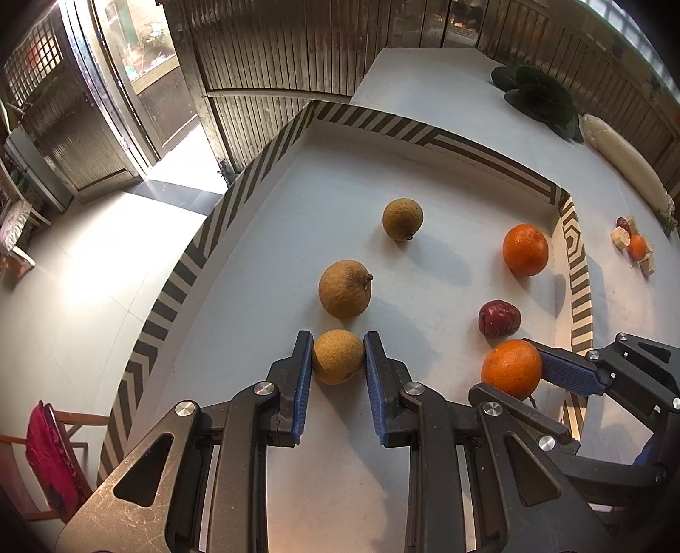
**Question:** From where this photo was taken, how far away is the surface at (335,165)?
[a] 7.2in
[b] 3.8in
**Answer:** a

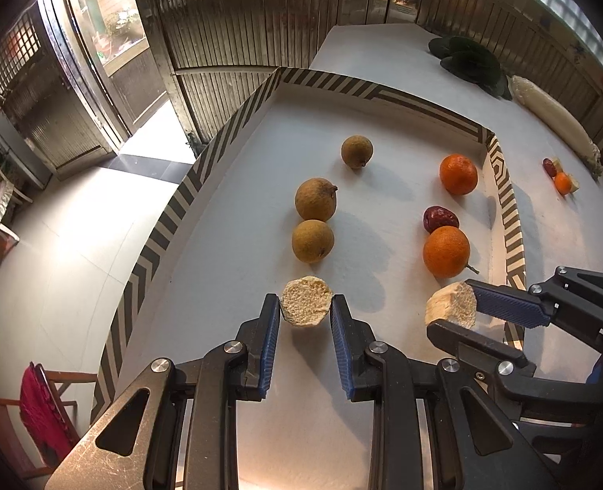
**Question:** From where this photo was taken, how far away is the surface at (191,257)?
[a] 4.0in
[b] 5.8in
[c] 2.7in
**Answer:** b

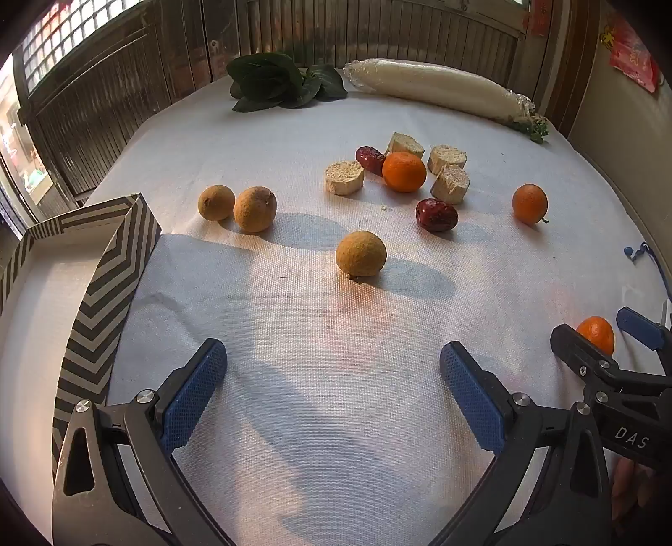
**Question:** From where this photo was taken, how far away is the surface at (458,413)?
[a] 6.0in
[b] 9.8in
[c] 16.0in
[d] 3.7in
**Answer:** d

